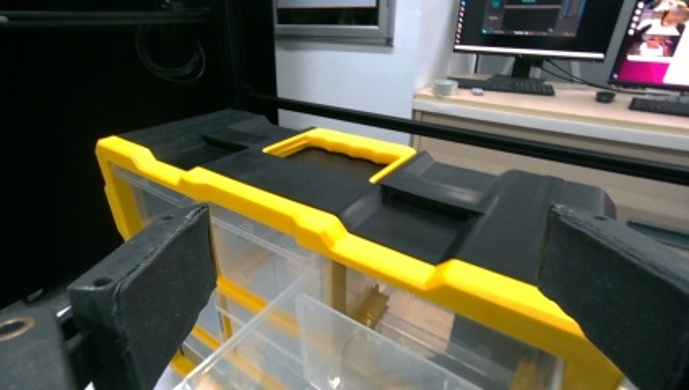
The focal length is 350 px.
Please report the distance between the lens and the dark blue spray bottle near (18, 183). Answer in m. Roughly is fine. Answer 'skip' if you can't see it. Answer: skip
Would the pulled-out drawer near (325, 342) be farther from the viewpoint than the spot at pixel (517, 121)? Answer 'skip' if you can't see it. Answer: no
